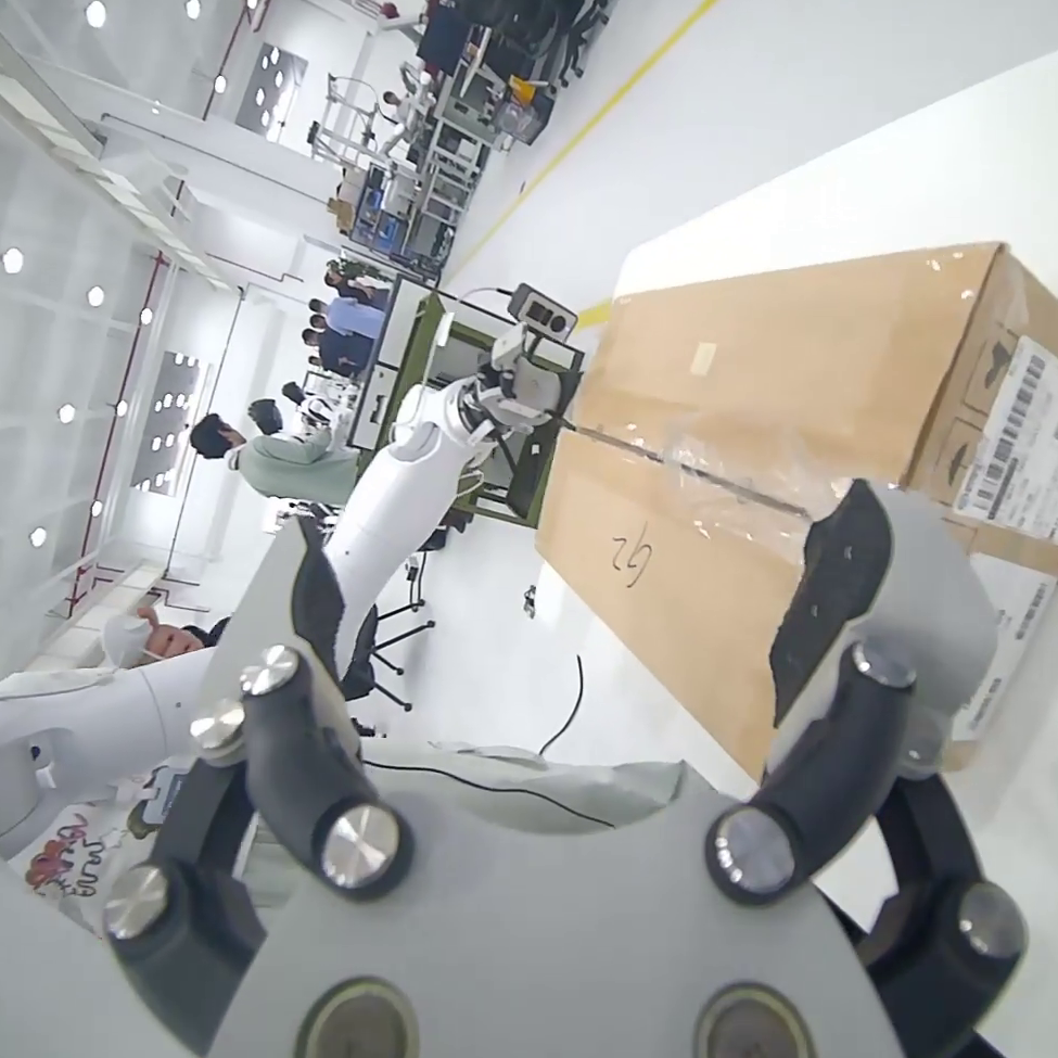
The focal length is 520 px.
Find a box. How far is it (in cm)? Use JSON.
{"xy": [724, 406], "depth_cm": 30.8}
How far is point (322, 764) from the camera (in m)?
0.067
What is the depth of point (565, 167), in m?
3.418
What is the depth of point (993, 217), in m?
0.335
